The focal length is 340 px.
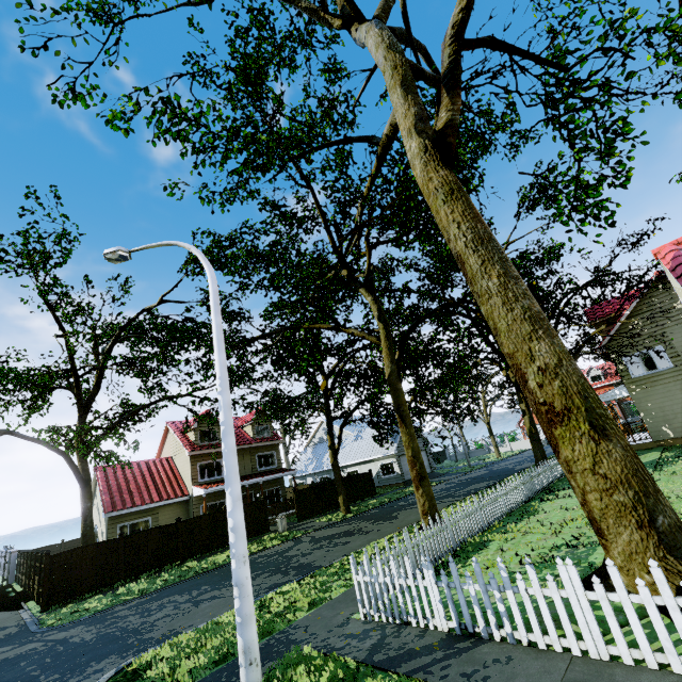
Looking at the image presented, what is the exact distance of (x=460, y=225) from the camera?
7.51 m

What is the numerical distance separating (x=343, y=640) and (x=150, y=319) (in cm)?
2358

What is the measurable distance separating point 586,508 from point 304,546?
13783 mm

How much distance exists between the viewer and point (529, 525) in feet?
34.1

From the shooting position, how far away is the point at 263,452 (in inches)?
1184

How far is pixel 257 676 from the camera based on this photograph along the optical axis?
4.95 meters

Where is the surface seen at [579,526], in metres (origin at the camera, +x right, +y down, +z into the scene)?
(6.39, 4.99, 9.15)

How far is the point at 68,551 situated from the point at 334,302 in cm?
1838

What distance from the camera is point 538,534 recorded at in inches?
368

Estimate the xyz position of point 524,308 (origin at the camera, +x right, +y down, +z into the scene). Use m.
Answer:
(3.57, -0.63, 6.62)

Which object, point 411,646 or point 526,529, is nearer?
point 411,646

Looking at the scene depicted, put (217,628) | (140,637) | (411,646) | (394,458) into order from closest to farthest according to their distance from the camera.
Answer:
(411,646), (217,628), (140,637), (394,458)

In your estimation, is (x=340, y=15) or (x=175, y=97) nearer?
(x=175, y=97)

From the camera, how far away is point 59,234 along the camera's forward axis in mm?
15336

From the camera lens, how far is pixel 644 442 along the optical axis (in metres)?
20.4

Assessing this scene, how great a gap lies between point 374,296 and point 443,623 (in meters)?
13.7

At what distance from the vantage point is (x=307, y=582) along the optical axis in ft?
34.7

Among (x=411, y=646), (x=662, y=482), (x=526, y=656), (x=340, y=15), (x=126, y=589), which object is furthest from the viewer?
(x=126, y=589)

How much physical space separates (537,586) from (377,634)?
3111mm

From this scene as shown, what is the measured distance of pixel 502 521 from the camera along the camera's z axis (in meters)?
11.8

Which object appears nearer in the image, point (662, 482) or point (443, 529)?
point (443, 529)

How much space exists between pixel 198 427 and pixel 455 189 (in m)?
26.0

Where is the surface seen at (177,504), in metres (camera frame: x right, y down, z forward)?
(-11.92, 11.92, 24.84)
